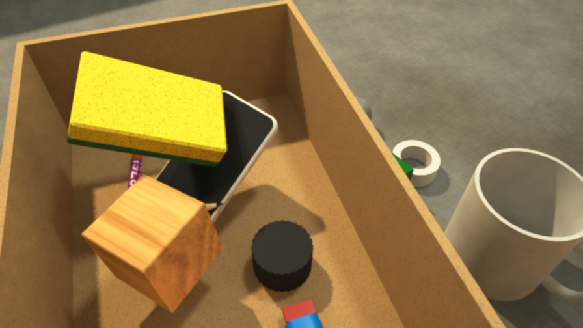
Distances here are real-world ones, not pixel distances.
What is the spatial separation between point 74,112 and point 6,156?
57mm

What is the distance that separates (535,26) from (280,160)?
0.46 m

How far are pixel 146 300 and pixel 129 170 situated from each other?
0.15 metres

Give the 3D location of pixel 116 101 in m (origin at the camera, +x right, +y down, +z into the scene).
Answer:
(-0.129, -0.046, 0.326)

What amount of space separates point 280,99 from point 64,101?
23.3cm

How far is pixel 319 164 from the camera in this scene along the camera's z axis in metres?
0.46

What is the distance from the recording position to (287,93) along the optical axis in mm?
532

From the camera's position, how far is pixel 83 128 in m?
0.30

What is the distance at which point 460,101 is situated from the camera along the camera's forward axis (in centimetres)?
53.3

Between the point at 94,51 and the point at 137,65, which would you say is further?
the point at 94,51

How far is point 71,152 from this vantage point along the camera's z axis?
1.522 feet

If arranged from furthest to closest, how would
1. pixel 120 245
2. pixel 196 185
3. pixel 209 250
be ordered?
pixel 196 185 > pixel 209 250 > pixel 120 245

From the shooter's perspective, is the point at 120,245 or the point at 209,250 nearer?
the point at 120,245

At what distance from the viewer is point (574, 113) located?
0.52 m

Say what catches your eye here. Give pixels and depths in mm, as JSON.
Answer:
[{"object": "cap", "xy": [282, 256], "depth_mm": 353}, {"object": "sponge", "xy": [146, 112], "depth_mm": 334}, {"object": "block", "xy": [156, 241], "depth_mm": 283}]

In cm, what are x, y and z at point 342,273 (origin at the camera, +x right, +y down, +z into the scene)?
(4.4, 9.4, 37.8)

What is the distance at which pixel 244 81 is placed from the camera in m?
0.50

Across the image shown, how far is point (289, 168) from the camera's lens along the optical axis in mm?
456
